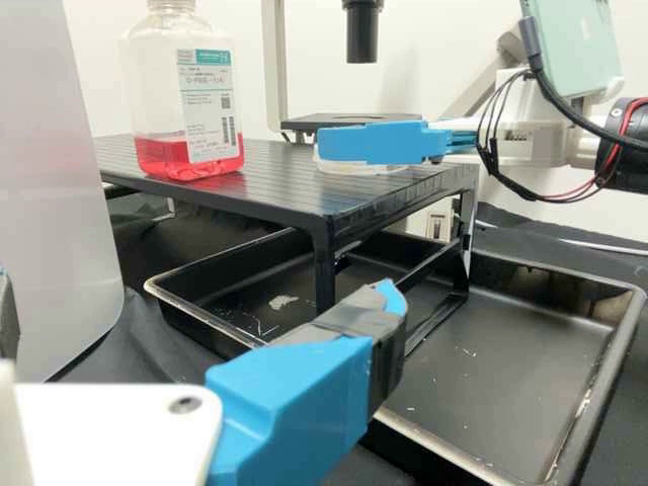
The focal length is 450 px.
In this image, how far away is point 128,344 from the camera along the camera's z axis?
40.4 cm

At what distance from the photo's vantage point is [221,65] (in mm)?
371

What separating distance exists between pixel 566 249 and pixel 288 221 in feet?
1.508

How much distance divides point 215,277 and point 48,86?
0.235m

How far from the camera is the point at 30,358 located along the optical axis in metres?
0.338

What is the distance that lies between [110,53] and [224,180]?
0.846 metres

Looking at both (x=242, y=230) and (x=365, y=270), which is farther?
(x=242, y=230)

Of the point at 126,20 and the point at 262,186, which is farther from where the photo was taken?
the point at 126,20

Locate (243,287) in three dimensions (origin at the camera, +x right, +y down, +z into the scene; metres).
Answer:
(-0.090, 0.049, 0.519)

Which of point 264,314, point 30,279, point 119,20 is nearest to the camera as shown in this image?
point 30,279

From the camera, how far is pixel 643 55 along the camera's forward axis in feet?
2.033

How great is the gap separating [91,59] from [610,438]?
44.26 inches

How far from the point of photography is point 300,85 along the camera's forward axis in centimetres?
94.3

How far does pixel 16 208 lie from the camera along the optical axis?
0.316 meters

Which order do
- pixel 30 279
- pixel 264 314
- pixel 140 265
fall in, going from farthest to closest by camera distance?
pixel 140 265 > pixel 264 314 > pixel 30 279

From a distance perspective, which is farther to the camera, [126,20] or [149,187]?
[126,20]

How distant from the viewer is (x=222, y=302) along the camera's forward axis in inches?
19.19

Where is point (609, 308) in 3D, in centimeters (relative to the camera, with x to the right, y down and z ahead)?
(25.9, 5.8, 41.4)

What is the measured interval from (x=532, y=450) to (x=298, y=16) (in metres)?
0.858

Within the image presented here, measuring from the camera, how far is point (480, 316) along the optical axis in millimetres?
441

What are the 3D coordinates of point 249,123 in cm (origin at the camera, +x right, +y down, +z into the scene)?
(-16.6, -28.0, 104.6)

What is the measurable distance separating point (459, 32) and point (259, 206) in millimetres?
592

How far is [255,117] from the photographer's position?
40.50 inches
